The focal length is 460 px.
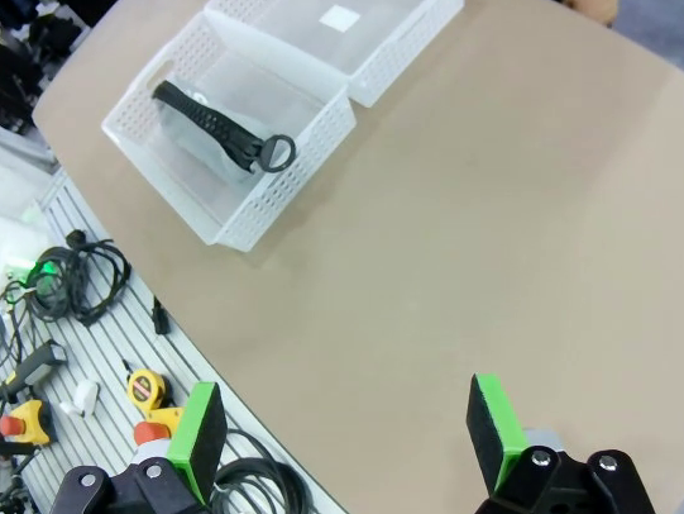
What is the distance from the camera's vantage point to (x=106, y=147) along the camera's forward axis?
2.125ft

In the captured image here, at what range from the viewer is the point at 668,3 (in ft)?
4.281

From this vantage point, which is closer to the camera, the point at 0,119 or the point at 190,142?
the point at 190,142

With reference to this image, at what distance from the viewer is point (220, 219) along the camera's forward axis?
53.0cm

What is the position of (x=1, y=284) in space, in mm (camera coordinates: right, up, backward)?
(-679, -54, -741)

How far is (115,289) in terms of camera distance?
72.5cm

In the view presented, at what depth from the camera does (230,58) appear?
604mm

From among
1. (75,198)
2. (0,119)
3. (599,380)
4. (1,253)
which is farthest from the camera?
(0,119)

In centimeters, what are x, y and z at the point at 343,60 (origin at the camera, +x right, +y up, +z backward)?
(0.2, 24.5, -53.9)

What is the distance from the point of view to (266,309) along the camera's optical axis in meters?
0.481

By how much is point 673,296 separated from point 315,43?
51.3 cm

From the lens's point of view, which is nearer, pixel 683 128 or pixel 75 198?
pixel 683 128

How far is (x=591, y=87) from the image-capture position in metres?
0.430

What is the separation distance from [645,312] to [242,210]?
396mm

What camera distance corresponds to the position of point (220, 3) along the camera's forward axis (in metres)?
0.563

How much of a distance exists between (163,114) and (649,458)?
2.249 ft

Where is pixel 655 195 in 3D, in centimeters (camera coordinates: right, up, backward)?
(31.1, 6.1, -38.0)

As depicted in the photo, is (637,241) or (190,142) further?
(190,142)

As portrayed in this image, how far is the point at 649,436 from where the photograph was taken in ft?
1.073

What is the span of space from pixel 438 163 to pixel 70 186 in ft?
2.600

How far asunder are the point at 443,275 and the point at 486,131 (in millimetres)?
161

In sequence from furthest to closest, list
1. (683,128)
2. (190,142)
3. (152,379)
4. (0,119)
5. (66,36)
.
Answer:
(66,36) → (0,119) → (152,379) → (190,142) → (683,128)
